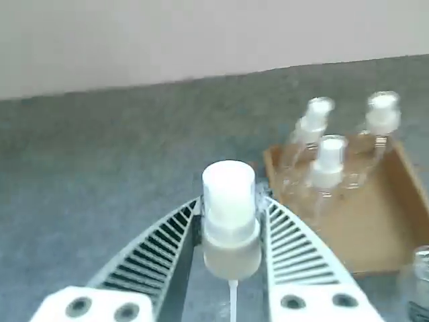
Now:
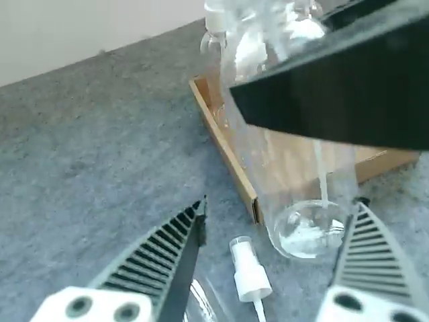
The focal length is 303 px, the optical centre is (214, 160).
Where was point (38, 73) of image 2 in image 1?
[132, 86]
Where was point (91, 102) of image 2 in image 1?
[175, 131]
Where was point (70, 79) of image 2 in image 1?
[159, 101]
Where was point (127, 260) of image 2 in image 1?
on the gripper
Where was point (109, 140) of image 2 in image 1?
[186, 175]
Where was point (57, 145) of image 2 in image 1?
[144, 166]
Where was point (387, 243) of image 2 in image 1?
on the gripper
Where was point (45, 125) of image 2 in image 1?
[136, 143]
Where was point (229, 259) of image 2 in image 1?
[266, 310]
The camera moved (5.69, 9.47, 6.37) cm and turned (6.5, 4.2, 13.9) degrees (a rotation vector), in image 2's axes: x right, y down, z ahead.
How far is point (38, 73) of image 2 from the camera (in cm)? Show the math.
Match in image 1: (132, 86)
Lens distortion: small
With the camera's turn undone = (132, 86) rotated by (-6.5, -4.2, -13.9) degrees = (98, 144)
Parallax in y = 144 − 73 = 71 px
Pixels from centre = 144 − 160 = -16 px
Depth = (focal length × move down − pixels from centre × move ahead) / parallax = (303 × 9.47 − (-16) × 6.37) / 71 = (2869.41 − (-101.92)) / 71 = 2971.33 / 71 = 41.8 cm
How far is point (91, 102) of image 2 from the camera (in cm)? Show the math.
Match in image 1: (175, 131)
Lens distortion: small
With the camera's turn undone = (175, 131) rotated by (-6.5, -4.2, -13.9) degrees = (151, 178)
Parallax in y = 178 − 102 = 76 px
Pixels from centre = 178 − 160 = 18 px
Depth = (focal length × move down − pixels from centre × move ahead) / parallax = (303 × 9.47 − 18 × 6.37) / 76 = (2869.41 − 114.66) / 76 = 2754.75 / 76 = 36.2 cm
